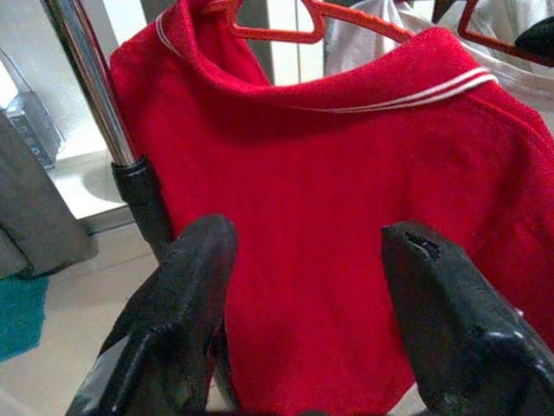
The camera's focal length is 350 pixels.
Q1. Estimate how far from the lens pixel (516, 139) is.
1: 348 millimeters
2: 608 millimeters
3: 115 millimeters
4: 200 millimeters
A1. 4: 200 millimeters

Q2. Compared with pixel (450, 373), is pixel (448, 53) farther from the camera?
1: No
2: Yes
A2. 2: Yes

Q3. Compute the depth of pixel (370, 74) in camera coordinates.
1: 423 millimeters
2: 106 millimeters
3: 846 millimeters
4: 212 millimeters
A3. 4: 212 millimeters

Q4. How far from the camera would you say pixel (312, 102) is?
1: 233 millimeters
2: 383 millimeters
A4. 1: 233 millimeters

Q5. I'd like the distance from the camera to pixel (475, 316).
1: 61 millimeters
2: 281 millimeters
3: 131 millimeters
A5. 1: 61 millimeters

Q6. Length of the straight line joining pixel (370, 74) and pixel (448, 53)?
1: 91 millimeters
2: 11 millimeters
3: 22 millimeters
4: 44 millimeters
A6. 4: 44 millimeters

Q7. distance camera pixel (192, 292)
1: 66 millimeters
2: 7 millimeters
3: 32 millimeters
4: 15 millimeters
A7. 1: 66 millimeters

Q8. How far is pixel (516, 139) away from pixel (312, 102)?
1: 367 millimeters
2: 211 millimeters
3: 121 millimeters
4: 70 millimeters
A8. 3: 121 millimeters

